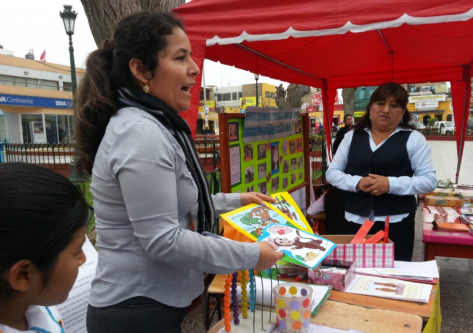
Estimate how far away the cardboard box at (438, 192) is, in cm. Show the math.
Edges: (425, 194), (455, 194)
Real size ~ 37.5 cm
Apparent size = 455 - 425 = 30 px
Focal length ~ 350 px
Distance = focal length * real size / apparent size = 350 * 37.5 / 30 = 437.5 cm
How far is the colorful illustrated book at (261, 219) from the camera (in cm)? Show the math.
Edges: (221, 215), (300, 228)
Real size ~ 33.9 cm
Apparent size = sqrt((300 - 221)**2 + (228 - 215)**2) = 80 px
Distance = focal length * real size / apparent size = 350 * 33.9 / 80 = 148.3 cm
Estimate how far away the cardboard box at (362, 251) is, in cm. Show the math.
Edges: (322, 261), (393, 261)
Real size ~ 37.2 cm
Apparent size = 393 - 322 = 71 px
Distance = focal length * real size / apparent size = 350 * 37.2 / 71 = 183.4 cm
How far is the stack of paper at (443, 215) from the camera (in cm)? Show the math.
Edges: (423, 214), (459, 214)
Real size ~ 36.1 cm
Apparent size = 459 - 423 = 36 px
Distance = focal length * real size / apparent size = 350 * 36.1 / 36 = 351.0 cm
